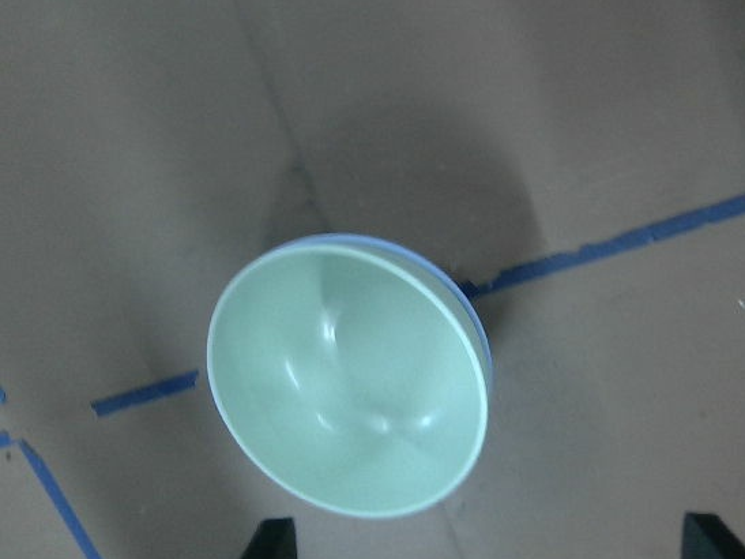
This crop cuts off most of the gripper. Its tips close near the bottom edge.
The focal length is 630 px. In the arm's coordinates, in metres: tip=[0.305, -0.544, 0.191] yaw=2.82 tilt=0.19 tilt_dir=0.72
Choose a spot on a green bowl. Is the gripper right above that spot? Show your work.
Green bowl: pixel (347, 398)
Spot straight below the gripper: (493, 354)
Error right in the image ≈ -0.079 m
Error up in the image ≈ -0.040 m
Image right, in the arm's axes = (cos(yaw), sin(yaw)) = (cos(2.82), sin(2.82)) = (-0.949, 0.316)
Image up, in the arm's axes = (-sin(yaw), cos(yaw)) = (-0.316, -0.949)
Move = error right × image right + error up × image up = -0.079 × (-0.949, 0.316) + (-0.040) × (-0.316, -0.949) = (0.088, 0.013) m
New position = tip + move = (0.305, -0.544) + (0.088, 0.013) = (0.393, -0.531) m
Length of the move = √(0.088² + 0.013²) = 0.089 m
Lined up (within 0.02 m)? 0.089 ≥ 0.02, so no
